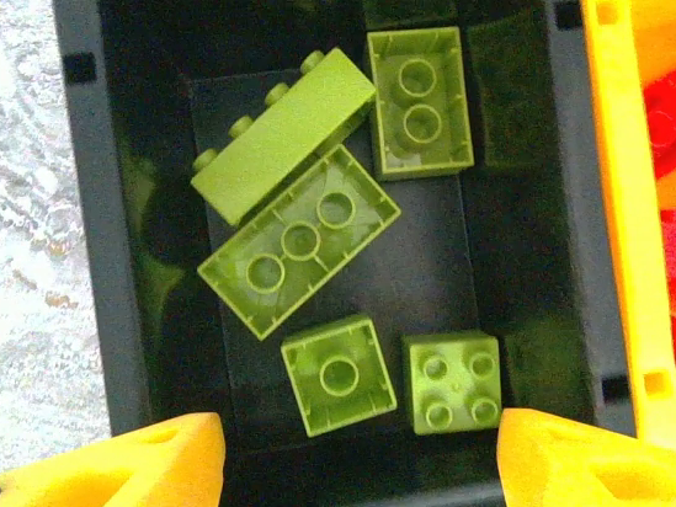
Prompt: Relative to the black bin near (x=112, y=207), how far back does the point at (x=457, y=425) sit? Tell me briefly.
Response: 60 mm behind.

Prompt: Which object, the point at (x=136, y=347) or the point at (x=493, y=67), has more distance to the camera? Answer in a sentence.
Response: The point at (x=493, y=67) is the more distant one.

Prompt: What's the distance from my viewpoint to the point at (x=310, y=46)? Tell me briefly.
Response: About 167 mm.

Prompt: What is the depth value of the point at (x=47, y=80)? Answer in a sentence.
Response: Its depth is about 183 mm.

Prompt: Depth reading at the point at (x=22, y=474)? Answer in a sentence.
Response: I'd say 68 mm.

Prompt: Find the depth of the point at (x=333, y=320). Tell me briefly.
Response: Somewhere near 184 mm.

